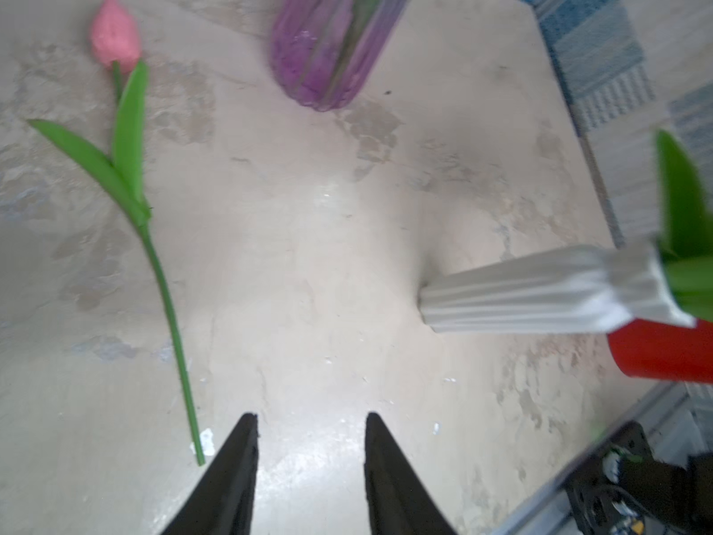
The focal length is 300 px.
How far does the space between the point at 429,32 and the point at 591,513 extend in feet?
2.071

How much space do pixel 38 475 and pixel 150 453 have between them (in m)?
0.060

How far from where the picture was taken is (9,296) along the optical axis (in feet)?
0.532

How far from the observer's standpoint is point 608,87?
658 mm

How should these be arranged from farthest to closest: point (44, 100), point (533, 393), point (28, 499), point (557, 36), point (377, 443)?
point (557, 36)
point (533, 393)
point (44, 100)
point (28, 499)
point (377, 443)

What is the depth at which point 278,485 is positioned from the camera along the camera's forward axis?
0.231m

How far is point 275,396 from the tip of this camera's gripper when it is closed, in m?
0.165

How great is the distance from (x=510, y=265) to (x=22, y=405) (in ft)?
1.171

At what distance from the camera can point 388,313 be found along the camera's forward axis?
32.1 centimetres

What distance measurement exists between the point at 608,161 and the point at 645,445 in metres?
0.479

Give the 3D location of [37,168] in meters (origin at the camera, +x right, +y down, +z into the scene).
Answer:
(-0.225, -0.066, 0.180)

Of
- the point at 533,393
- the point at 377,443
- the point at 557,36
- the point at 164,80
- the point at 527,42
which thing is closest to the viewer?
the point at 377,443

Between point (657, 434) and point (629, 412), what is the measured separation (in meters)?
0.073

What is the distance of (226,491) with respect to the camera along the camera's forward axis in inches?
2.46

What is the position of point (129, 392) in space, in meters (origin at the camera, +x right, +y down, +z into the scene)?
(-0.157, 0.081, 0.189)

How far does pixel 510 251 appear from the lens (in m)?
0.456

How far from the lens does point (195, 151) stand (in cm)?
24.3

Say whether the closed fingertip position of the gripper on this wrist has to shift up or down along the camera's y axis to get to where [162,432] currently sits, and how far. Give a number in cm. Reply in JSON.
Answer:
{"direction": "down", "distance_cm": 6.1}

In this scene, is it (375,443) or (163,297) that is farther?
(163,297)

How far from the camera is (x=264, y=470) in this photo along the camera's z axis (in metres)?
0.228

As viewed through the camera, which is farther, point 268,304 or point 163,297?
point 268,304

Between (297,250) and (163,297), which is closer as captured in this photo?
(163,297)

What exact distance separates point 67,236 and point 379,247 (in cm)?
27.1

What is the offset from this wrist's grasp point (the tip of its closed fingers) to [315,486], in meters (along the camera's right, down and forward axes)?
(-0.021, 0.120, 0.152)

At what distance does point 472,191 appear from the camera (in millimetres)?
439

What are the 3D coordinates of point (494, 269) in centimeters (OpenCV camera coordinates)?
(11.7, 0.1, 27.9)

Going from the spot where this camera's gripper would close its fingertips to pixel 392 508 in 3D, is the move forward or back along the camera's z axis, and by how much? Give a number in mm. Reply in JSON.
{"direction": "back", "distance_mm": 24}
